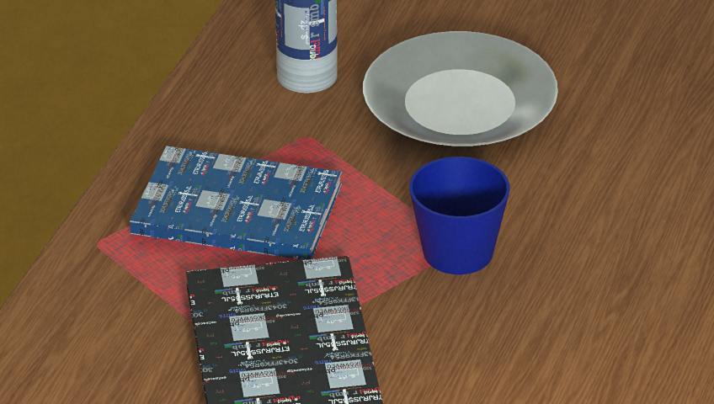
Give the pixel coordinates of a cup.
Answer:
(459, 212)

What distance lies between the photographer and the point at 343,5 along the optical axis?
3292mm

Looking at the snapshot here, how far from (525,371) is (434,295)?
13.2 cm

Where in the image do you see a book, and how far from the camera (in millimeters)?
(237, 203), 3011 millimeters

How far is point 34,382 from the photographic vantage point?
283.7 cm

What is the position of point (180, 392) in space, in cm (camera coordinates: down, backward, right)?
(16.7, -282.5, -15.4)

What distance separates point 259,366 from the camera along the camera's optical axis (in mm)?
2827

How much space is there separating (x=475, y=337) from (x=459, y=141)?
0.269 meters

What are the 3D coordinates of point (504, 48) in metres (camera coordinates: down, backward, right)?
(-0.152, -3.201, 0.147)

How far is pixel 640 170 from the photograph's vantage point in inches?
121.00

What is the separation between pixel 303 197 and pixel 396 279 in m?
0.136

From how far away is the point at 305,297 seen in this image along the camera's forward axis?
2.901 m

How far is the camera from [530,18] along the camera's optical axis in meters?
3.272

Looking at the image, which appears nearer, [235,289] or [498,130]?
[235,289]

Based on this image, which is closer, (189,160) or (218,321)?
(218,321)

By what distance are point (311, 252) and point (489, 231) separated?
0.171 m

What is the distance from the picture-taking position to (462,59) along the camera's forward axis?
3.202 meters

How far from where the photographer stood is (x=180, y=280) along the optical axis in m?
2.946
